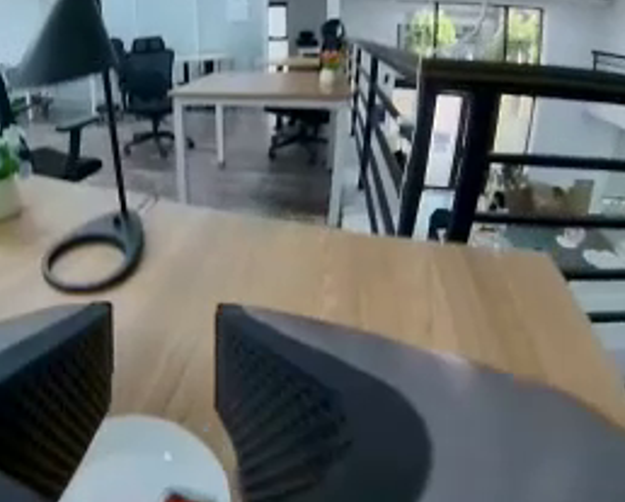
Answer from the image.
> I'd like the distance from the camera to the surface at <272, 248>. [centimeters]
58.9cm.
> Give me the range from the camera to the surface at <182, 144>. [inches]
75.3in.
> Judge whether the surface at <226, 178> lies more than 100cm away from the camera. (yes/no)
Yes.
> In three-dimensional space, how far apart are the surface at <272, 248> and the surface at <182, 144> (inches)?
62.5in.
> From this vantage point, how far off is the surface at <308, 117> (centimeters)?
306.7cm.
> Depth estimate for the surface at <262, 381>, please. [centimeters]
9.6cm.
